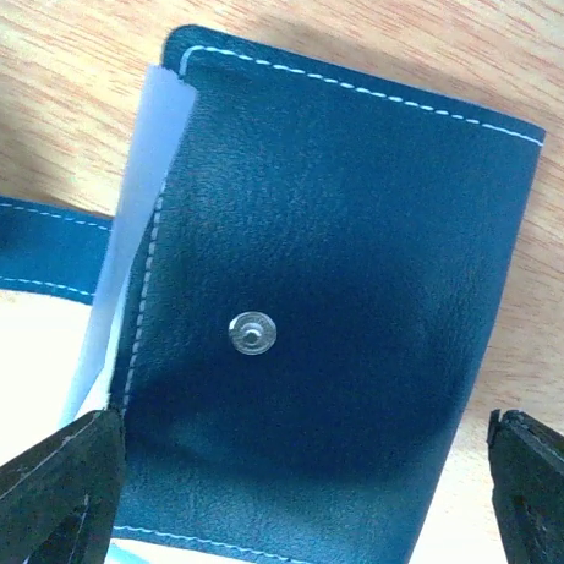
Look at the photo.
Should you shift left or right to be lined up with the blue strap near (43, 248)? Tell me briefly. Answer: Left, as far as I can tell.
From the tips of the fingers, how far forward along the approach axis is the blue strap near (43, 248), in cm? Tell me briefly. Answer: 2.9 cm or so.
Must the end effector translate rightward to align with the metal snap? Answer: no
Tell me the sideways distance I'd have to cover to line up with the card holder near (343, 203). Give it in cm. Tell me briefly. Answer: Just about 0.7 cm to the right.
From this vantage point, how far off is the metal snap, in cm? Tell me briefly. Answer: The camera is 9.2 cm from the metal snap.
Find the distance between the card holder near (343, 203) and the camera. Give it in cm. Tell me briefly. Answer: 8.8 cm, roughly.
